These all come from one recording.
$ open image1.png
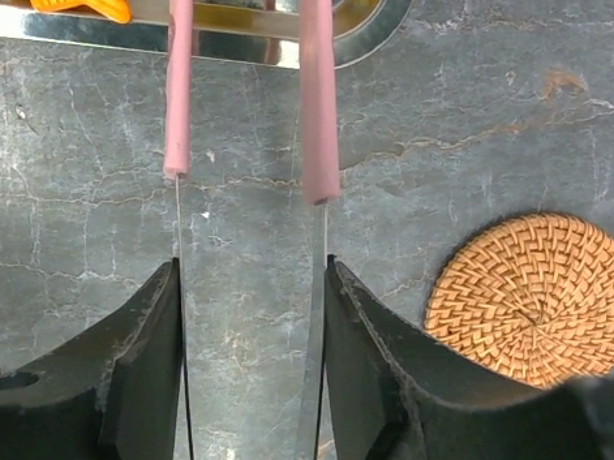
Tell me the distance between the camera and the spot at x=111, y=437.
65 millimetres.
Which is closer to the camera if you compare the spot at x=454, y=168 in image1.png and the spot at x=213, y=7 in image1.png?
The spot at x=213, y=7 in image1.png.
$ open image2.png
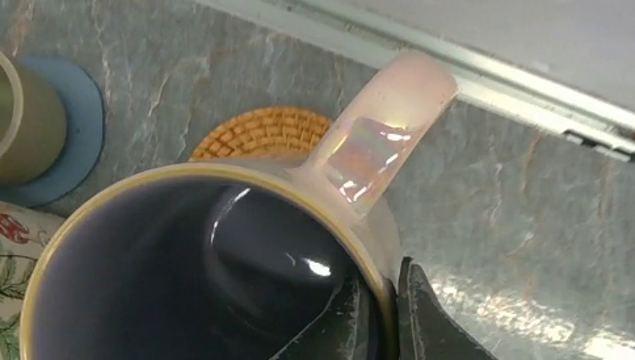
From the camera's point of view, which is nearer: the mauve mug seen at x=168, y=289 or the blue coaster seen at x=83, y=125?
The mauve mug.
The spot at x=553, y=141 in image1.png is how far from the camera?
242 millimetres.
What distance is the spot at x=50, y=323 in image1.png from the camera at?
229 millimetres.
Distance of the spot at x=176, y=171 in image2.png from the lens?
125 millimetres.
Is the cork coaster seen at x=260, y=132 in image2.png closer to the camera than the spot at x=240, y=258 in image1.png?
No.
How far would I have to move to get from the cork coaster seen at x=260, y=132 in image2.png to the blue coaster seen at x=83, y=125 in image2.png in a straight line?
94 millimetres.
